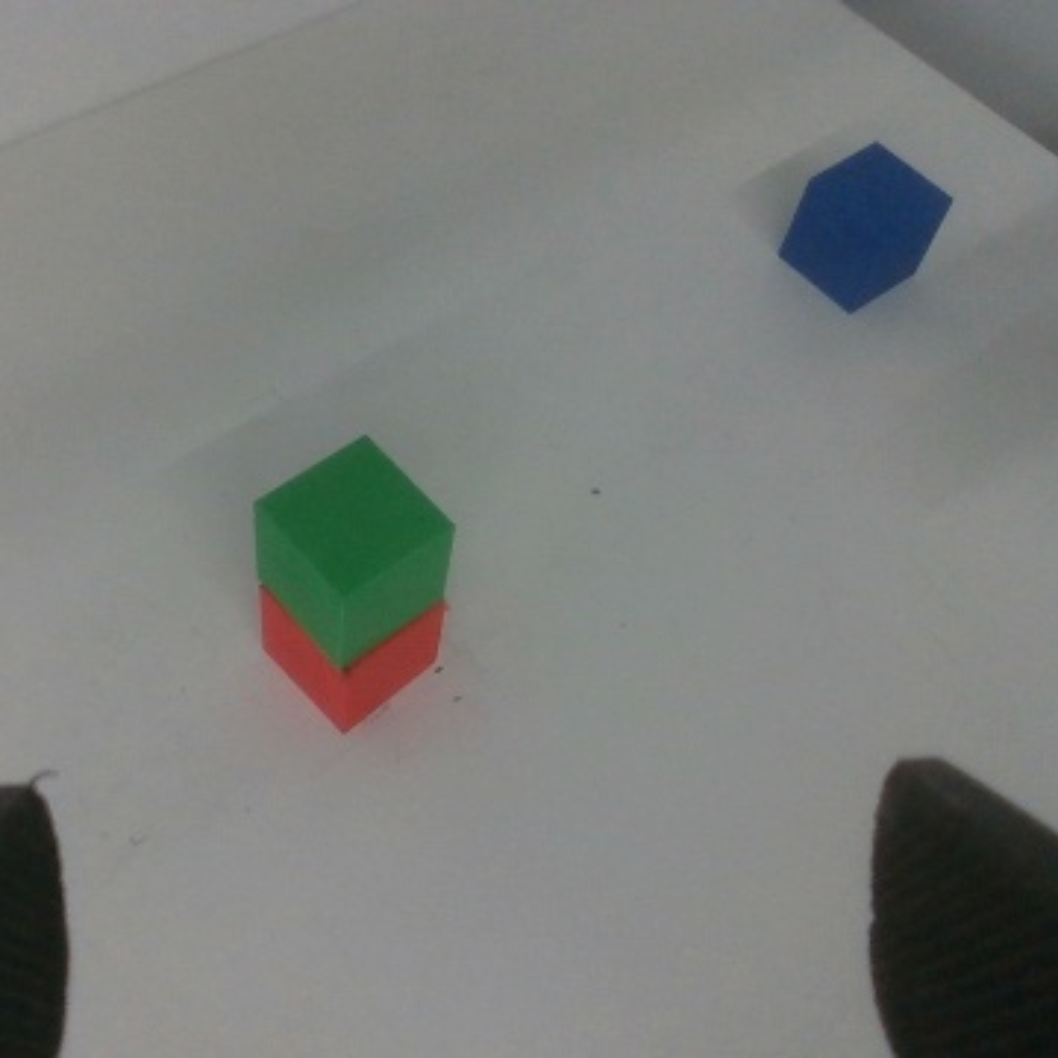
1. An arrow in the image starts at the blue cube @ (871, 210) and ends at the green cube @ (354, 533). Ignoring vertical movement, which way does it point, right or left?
Left.
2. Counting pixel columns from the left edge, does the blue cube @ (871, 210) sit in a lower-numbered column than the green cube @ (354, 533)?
No.
